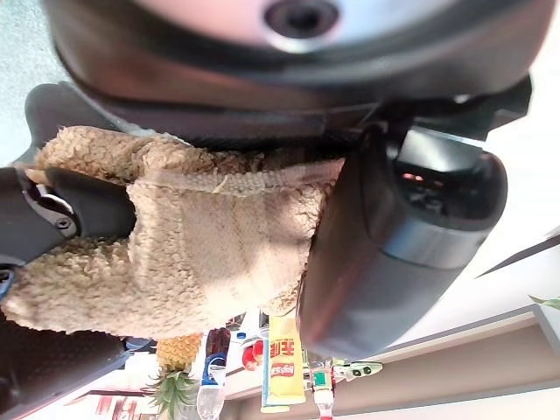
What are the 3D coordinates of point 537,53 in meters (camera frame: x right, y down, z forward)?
(0.044, -0.030, 0.047)

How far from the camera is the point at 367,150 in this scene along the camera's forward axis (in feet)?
0.200

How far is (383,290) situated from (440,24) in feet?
0.184

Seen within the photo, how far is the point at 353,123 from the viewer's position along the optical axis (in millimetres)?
64

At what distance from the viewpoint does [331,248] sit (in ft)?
0.253

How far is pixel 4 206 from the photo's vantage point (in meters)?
0.085

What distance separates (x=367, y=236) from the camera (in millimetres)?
61

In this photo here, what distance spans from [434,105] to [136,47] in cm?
5.6

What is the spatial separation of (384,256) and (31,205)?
11.2 centimetres

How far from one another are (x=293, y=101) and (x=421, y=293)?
0.181ft

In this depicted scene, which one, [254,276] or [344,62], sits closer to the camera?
[344,62]

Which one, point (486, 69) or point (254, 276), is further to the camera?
point (254, 276)

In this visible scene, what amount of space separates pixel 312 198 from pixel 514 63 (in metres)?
0.053

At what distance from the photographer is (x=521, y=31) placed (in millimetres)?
42

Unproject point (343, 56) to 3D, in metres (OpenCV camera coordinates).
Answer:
(0.009, -0.029, 0.046)

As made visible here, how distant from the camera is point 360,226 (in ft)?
0.205

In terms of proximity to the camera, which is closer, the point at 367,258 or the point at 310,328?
the point at 367,258

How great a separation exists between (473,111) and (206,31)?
52mm

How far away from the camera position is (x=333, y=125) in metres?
0.065

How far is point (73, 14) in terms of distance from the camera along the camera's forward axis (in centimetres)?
4.1

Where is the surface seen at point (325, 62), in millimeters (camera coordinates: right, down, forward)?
(6, -28, 47)
